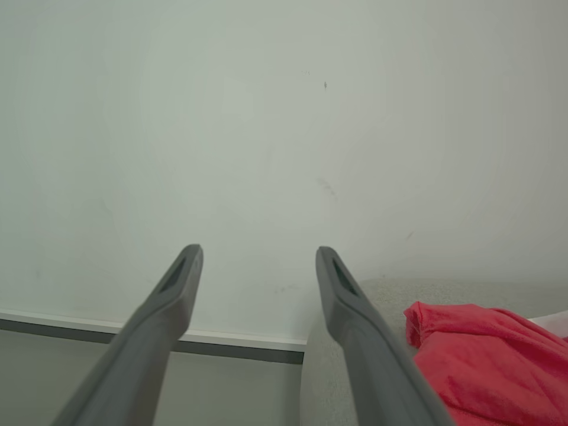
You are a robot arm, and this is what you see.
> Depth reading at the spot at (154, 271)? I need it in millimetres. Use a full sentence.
Measured from the camera, the spot at (154, 271) is 596 mm away.
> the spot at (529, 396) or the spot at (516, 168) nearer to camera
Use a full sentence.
In this photo, of the spot at (529, 396) and the spot at (516, 168), the one closer to the camera is the spot at (529, 396).
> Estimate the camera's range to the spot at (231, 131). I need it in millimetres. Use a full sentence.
The camera depth at the spot at (231, 131) is 493 mm.
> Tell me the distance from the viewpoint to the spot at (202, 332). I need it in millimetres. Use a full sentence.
The range from the camera to the spot at (202, 332) is 652 mm.
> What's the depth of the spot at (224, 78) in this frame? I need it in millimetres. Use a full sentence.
Measured from the camera, the spot at (224, 78) is 466 mm away.
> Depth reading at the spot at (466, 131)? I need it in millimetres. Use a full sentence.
The estimated depth of the spot at (466, 131) from the camera is 481 mm.
